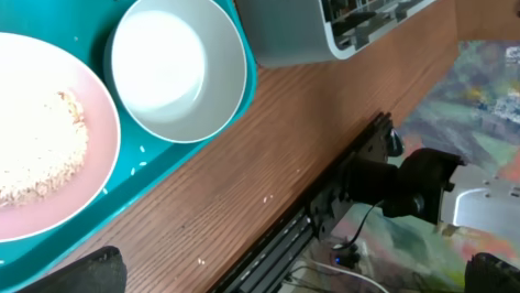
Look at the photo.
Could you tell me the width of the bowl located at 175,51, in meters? Roughly 0.12 meters.
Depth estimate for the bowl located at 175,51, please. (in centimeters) I'd estimate 32 centimeters.
